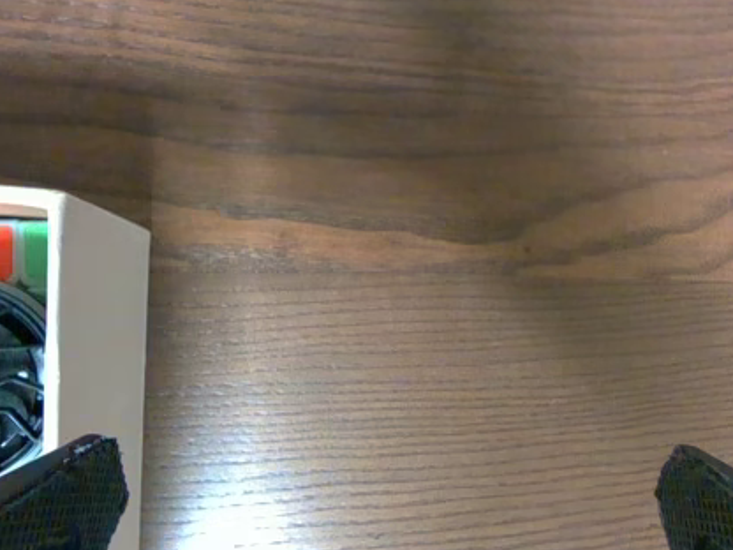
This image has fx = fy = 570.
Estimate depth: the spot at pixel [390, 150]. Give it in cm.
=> 23.9
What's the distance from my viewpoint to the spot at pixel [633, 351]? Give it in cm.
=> 25.9
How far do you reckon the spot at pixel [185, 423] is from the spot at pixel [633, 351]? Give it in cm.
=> 19.7
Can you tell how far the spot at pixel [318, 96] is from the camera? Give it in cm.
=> 23.4
